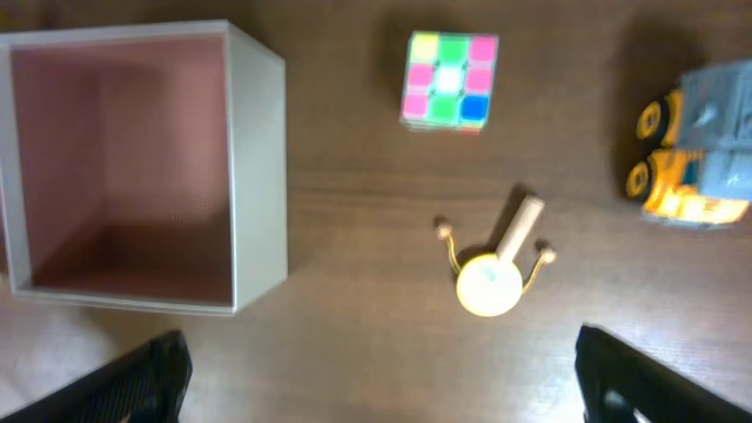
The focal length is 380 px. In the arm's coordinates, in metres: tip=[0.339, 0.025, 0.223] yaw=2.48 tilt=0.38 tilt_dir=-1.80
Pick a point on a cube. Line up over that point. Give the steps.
Cube: at (448, 88)
Spot straight below the gripper: (419, 229)
Offset right in the picture ~ 0.021 m
Offset up in the picture ~ 0.102 m
Picture right, in the arm's axes = (cos(yaw), sin(yaw)) = (cos(2.48), sin(2.48)) = (-0.789, 0.614)
Picture up, in the arm's axes = (-sin(yaw), cos(yaw)) = (-0.614, -0.789)
Move = offset right * picture right + offset up * picture up = 0.021 * (-0.789, 0.614) + 0.102 * (-0.614, -0.789) = (-0.079, -0.068) m
Goal = tip + move = (0.339, 0.025) + (-0.079, -0.068) = (0.260, -0.043) m
Length of the move = sqrt((-0.079)**2 + (-0.068)**2) = 0.104 m
Lined up to begin with (within 0.02 m)? 0.104 >= 0.02, so no
